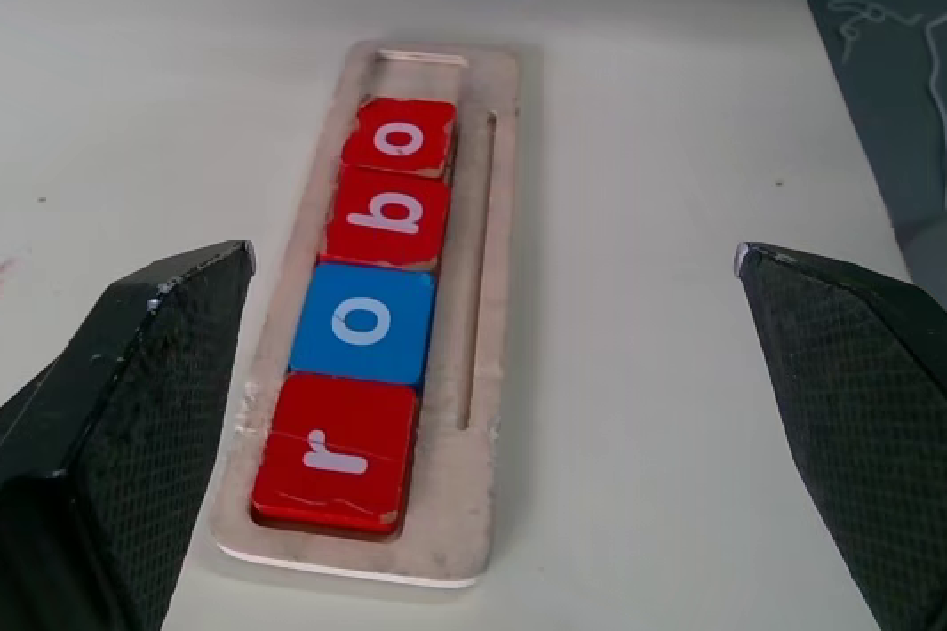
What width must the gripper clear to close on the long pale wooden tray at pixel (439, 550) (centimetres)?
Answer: 5.9
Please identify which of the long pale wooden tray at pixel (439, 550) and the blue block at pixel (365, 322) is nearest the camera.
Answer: long pale wooden tray
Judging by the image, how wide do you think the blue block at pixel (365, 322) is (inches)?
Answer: 1.2
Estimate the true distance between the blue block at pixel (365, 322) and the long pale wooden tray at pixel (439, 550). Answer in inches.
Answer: 2.1
